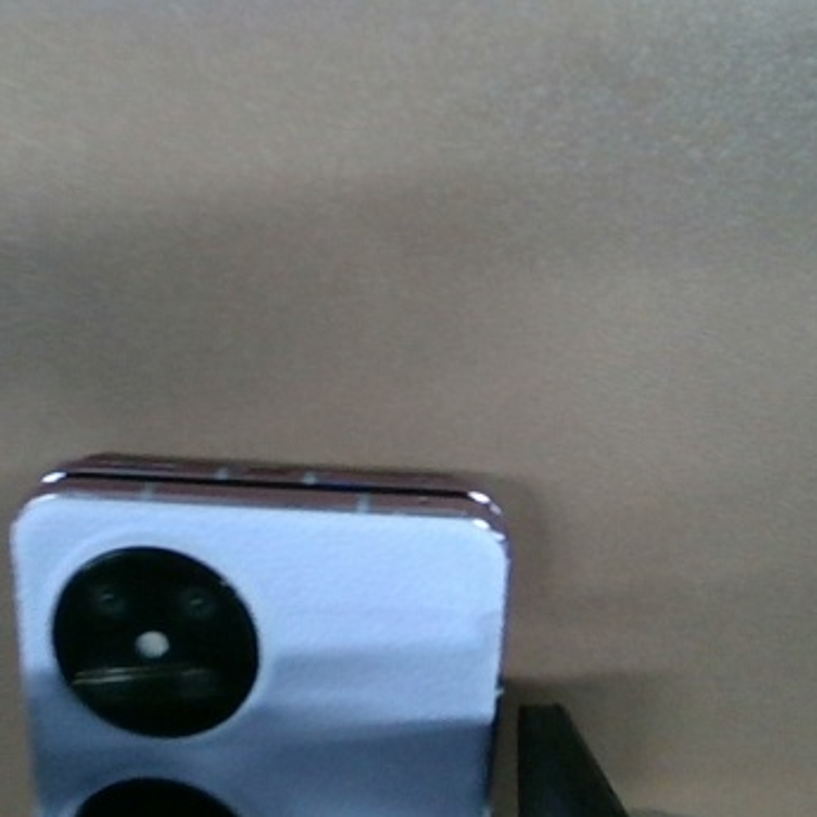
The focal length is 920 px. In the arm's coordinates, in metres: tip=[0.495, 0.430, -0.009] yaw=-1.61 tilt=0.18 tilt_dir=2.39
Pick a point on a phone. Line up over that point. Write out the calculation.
Phone: pixel (260, 647)
Going straight down, the gripper lands at: (249, 725)
Error right in the picture: about 0.006 m
Error up in the picture: about 0.029 m
Picture right, in the arm's axes = (cos(yaw), sin(yaw)) = (cos(-1.61), sin(-1.61)) = (-0.039, -0.999)
Picture up, in the arm's axes = (-sin(yaw), cos(yaw)) = (0.999, -0.039)
Move = error right * picture right + error up * picture up = 0.006 * (-0.039, -0.999) + 0.029 * (0.999, -0.039) = (0.029, -0.007) m
Goal = tip + move = (0.495, 0.430) + (0.029, -0.007) = (0.524, 0.423) m
Distance to move = sqrt(0.029^2 + (-0.007)^2) = 0.030 m
Lined up to begin with (within 0.02 m)? 0.030 >= 0.02, so no
